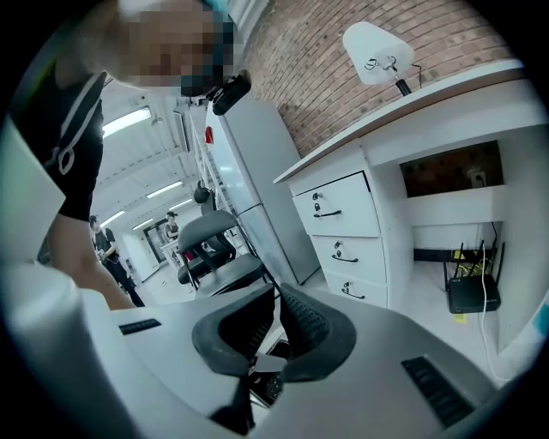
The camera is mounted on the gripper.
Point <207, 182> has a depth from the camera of 76.3 inches.
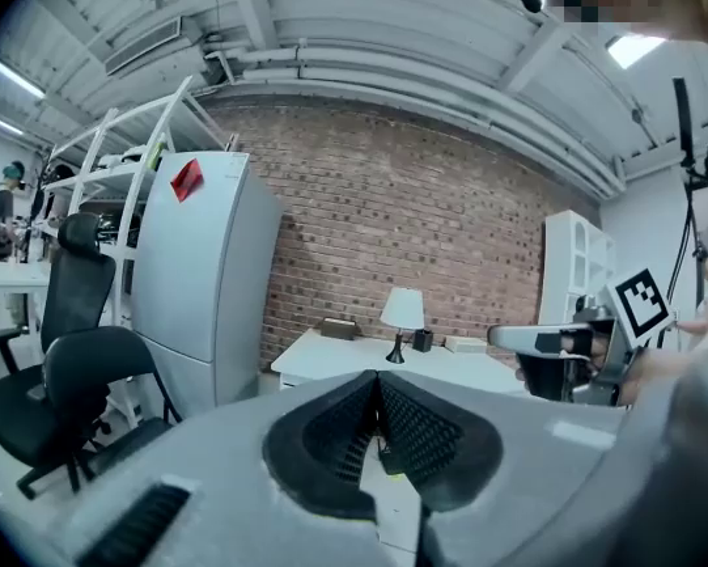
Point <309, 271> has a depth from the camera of 51.5 inches.
